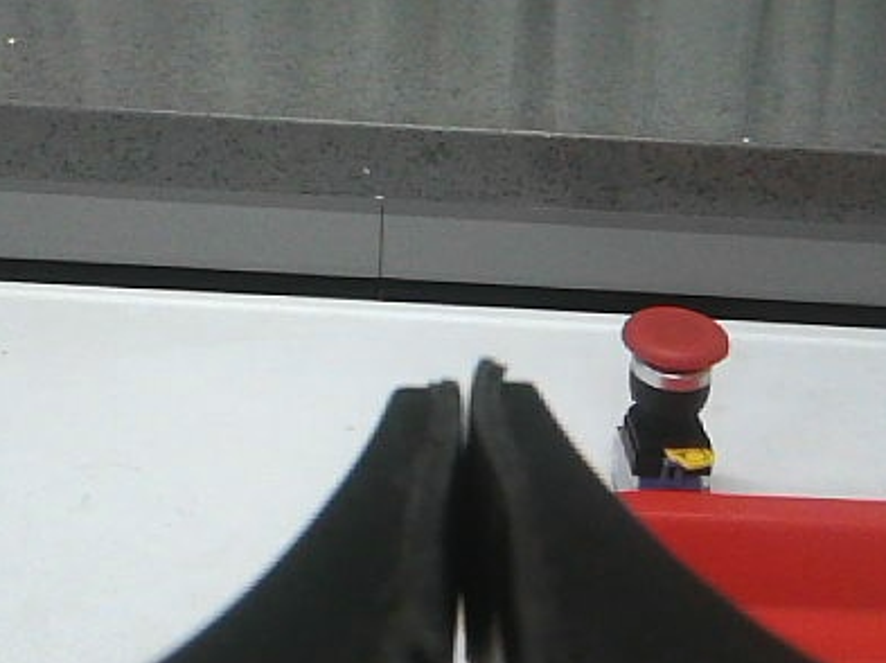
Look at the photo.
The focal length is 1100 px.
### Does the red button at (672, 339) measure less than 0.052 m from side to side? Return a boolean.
True

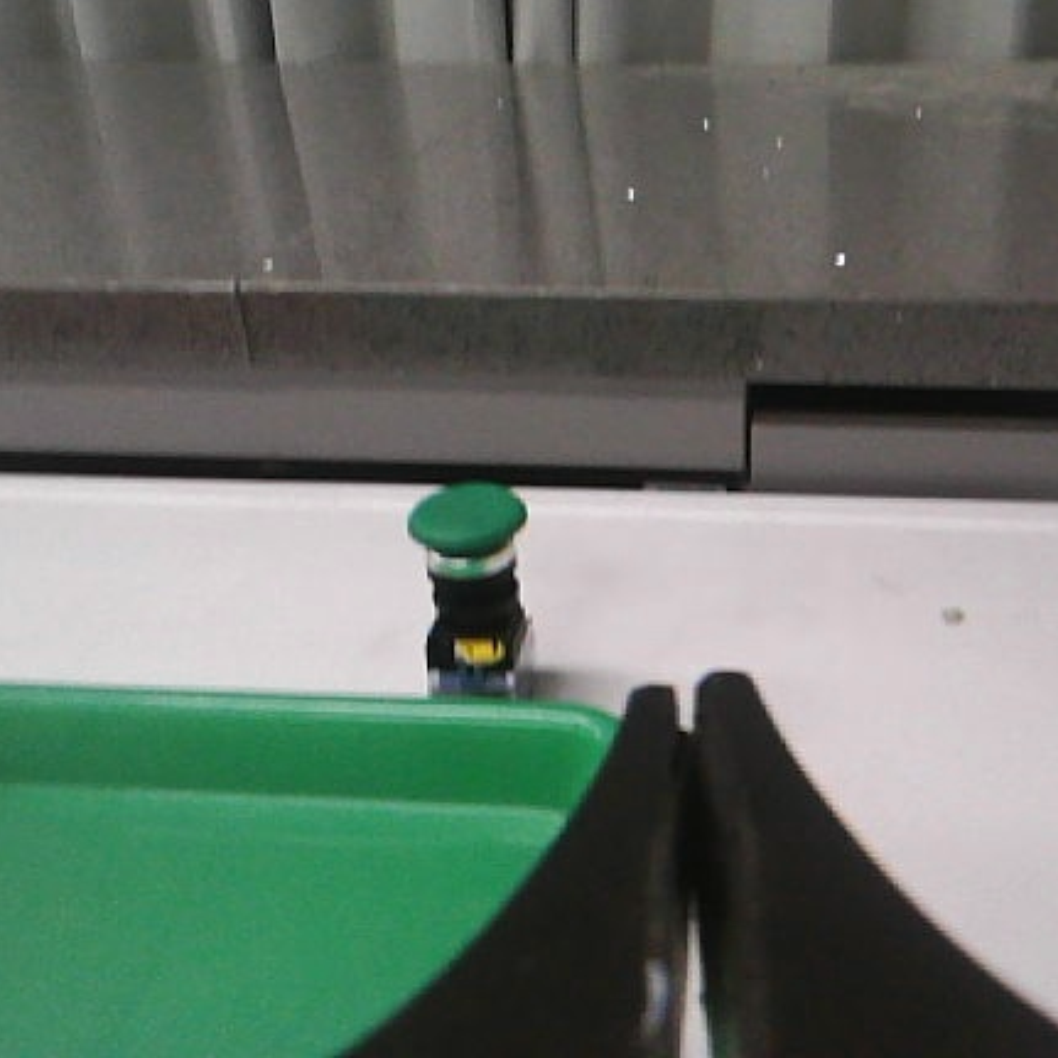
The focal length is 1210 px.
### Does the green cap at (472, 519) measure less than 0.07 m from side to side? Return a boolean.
True

